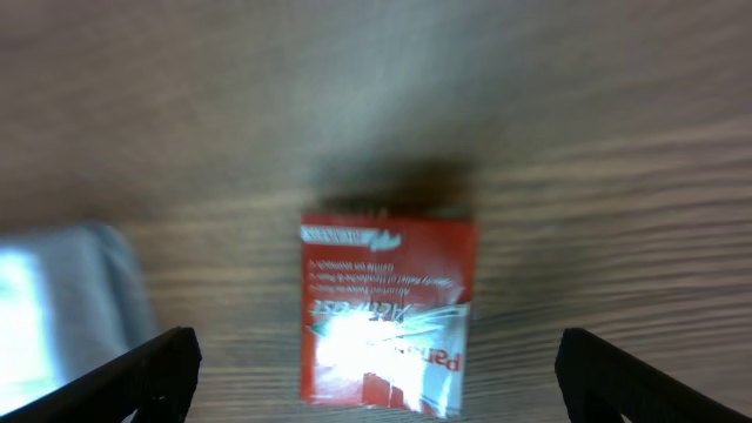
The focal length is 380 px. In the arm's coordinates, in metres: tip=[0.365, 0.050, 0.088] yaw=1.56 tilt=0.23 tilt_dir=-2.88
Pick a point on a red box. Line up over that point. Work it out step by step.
Red box: at (388, 264)
Where the gripper would land: (382, 266)
Error right in the image ≈ 0.003 m
Error up in the image ≈ 0.001 m
Image right, in the arm's axes = (cos(yaw), sin(yaw)) = (cos(1.56), sin(1.56)) = (0.011, 1.000)
Image up, in the arm's axes = (-sin(yaw), cos(yaw)) = (-1.000, 0.011)
Move = error right × image right + error up × image up = 0.003 × (0.011, 1.000) + 0.001 × (-1.000, 0.011) = (-0.001, 0.003) m
New position = tip + move = (0.365, 0.050) + (-0.001, 0.003) = (0.364, 0.053) m
Length of the move = √((-0.001)² + 0.003²) = 0.003 m
Already lined up (within 0.02 m)? 0.003 < 0.02, so yes
